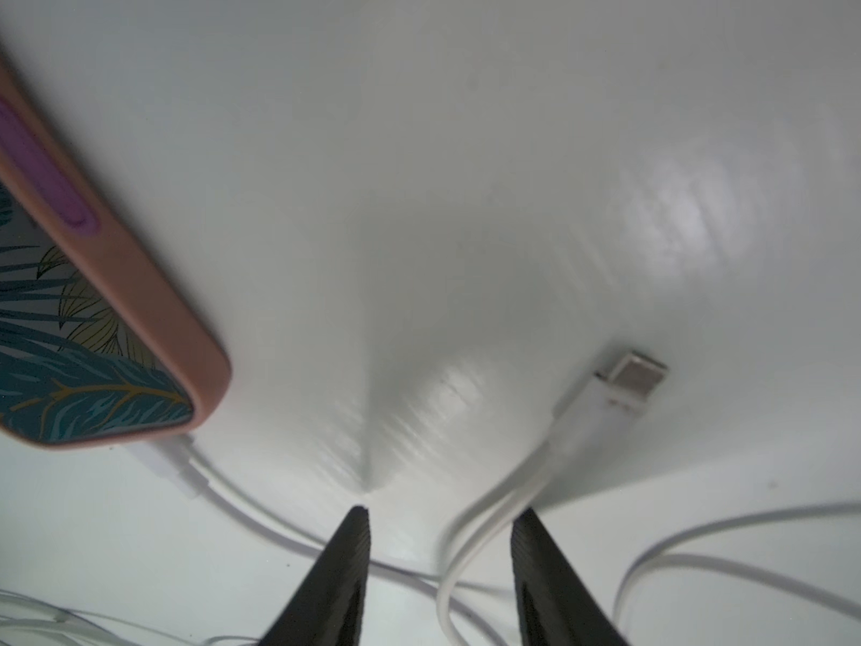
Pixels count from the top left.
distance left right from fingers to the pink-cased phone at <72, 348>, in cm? Roughly 7.8 cm to the left for the pink-cased phone at <72, 348>.
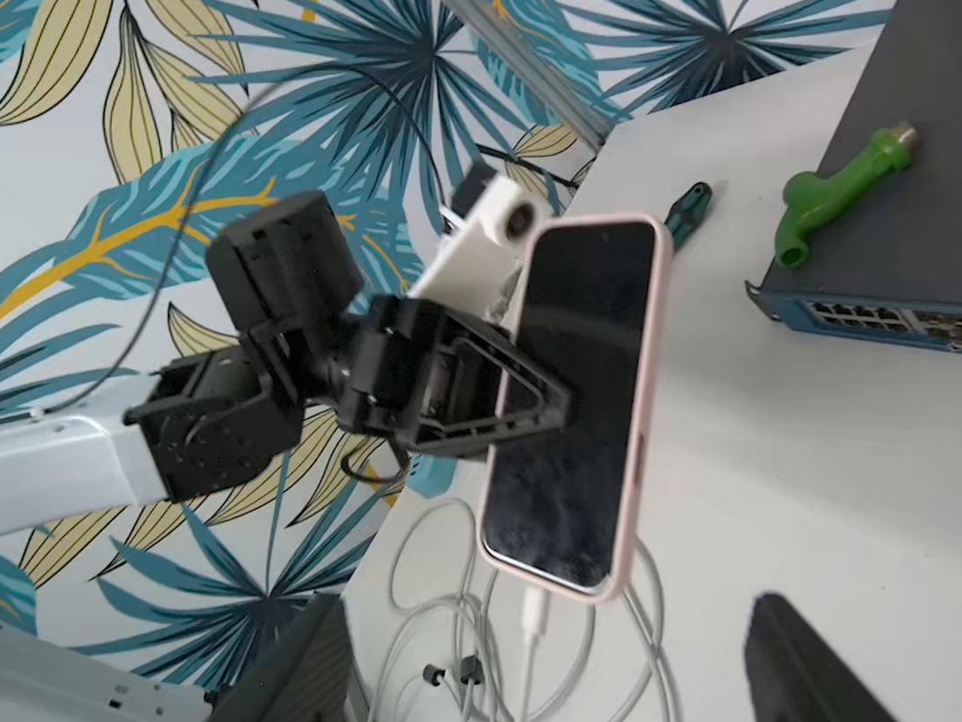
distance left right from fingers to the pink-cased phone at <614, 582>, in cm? Roughly 2.6 cm to the right for the pink-cased phone at <614, 582>.
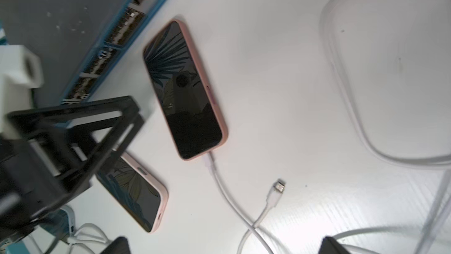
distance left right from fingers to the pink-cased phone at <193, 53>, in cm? Roughly 3.6 cm to the left for the pink-cased phone at <193, 53>.
